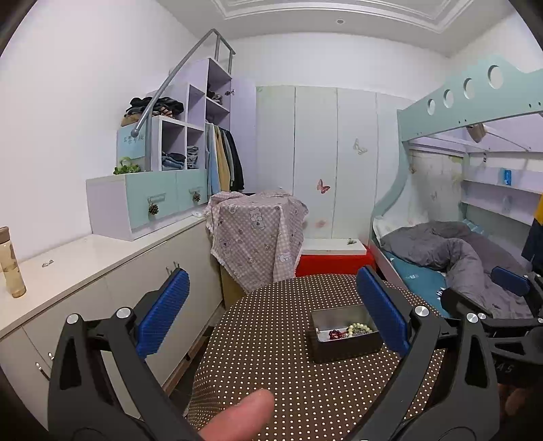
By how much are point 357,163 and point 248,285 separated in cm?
139.6

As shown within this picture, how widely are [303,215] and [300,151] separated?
58.3cm

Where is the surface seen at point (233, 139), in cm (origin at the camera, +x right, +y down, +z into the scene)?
(-35.5, -64.6, 182.9)

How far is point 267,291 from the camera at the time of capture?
22.44 inches

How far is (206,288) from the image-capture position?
1.231 metres

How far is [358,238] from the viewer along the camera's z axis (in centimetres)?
190.4

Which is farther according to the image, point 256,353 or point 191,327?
point 191,327

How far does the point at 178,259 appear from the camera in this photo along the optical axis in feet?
3.084

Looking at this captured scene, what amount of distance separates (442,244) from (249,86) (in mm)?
2034

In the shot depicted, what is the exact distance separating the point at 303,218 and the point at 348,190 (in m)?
0.501

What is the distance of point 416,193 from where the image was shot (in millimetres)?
1710

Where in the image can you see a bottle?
(10,265)

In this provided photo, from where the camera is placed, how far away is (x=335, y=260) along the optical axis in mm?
1620

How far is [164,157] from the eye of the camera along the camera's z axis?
3.172 ft

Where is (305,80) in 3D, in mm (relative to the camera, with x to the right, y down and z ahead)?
(311, -1242, 1718)

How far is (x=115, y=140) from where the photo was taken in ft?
3.104

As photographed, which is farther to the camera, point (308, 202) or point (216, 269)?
point (308, 202)

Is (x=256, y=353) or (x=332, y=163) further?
(x=332, y=163)
